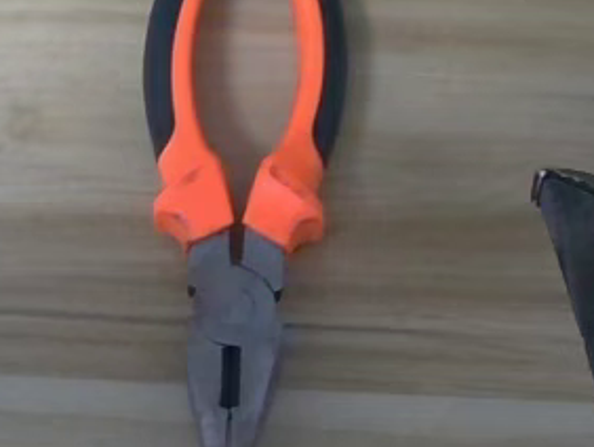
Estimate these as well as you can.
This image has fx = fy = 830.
> Distance of the orange-and-black pliers seen at x=291, y=190 from the lens?
around 202mm
> What's the z-distance of point x=74, y=47 from the camera?
around 232mm
> Determine whether point x=173, y=216 is positioned at a distance of less than 300mm from the camera. Answer yes or no.
yes
> Depth reading at point x=466, y=395?
around 212mm
